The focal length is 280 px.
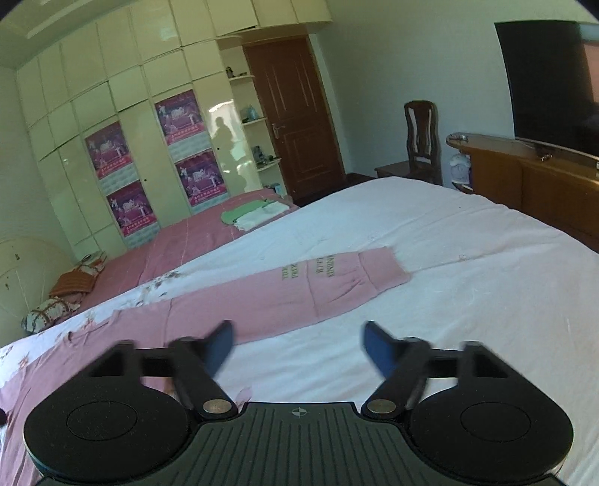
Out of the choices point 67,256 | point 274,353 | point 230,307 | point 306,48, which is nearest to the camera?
point 274,353

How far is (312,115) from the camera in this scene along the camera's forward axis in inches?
116.18

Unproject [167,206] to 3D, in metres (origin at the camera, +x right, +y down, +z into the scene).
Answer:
(-1.215, -0.481, 2.330)

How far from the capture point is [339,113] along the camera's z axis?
3030mm

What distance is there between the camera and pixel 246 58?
2.40 metres

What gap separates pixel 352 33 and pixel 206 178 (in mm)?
2059

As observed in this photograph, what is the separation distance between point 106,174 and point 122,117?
1.750 feet

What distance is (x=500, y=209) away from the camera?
1.457ft

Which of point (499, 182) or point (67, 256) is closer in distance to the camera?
point (499, 182)

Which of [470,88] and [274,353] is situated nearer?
[274,353]

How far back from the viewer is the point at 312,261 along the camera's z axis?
469 millimetres

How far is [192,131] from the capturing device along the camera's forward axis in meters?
2.18

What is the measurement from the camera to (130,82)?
1.75 m

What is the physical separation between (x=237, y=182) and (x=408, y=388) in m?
2.64

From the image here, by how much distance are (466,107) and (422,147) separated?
56.8cm

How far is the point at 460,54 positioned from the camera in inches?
51.60

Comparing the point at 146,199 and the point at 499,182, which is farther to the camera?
the point at 146,199

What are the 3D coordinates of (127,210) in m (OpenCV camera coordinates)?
(-1.583, -0.450, 2.181)

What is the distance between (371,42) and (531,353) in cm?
276.1

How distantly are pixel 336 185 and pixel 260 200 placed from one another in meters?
1.75

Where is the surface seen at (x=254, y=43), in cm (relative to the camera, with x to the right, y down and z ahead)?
(-50.0, -235.0, 235.3)

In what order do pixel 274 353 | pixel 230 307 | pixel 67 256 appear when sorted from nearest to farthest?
pixel 274 353 → pixel 230 307 → pixel 67 256

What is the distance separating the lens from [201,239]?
151.9 cm
